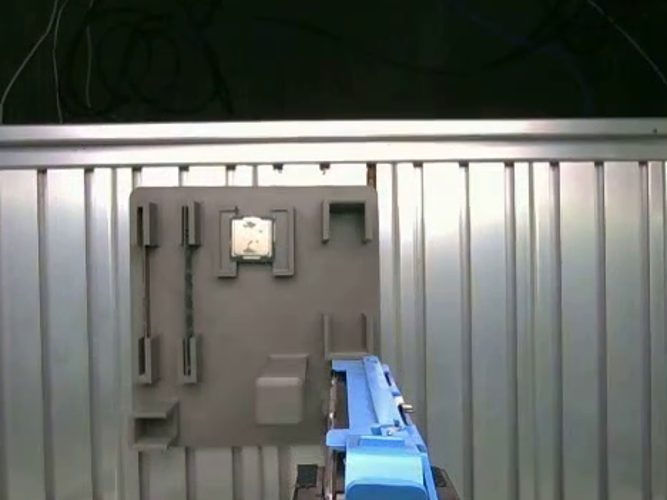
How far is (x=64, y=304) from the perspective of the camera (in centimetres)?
47.3

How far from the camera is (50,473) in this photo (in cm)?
47.0

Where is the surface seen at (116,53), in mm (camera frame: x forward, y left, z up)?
(1300, 494, 447)

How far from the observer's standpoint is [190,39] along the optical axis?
1298mm

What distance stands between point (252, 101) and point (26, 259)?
0.897 meters

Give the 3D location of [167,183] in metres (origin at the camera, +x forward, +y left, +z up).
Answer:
(0.474, 0.138, 0.056)

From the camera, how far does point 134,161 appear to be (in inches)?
18.70

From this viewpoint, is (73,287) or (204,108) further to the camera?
(204,108)

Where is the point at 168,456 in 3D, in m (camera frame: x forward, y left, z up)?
(0.469, 0.139, -0.174)

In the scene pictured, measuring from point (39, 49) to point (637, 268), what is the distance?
1332mm

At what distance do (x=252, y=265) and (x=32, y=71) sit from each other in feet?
3.685

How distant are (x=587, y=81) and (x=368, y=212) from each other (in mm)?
1095

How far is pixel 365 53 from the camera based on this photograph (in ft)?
4.269

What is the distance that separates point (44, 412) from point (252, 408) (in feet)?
0.578

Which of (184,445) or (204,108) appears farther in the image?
(204,108)

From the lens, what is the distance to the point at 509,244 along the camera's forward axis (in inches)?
18.87

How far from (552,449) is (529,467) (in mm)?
25

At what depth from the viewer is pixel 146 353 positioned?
0.450 m

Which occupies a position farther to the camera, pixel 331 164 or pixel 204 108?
pixel 204 108

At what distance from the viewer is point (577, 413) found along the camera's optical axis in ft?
1.560

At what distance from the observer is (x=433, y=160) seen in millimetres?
481
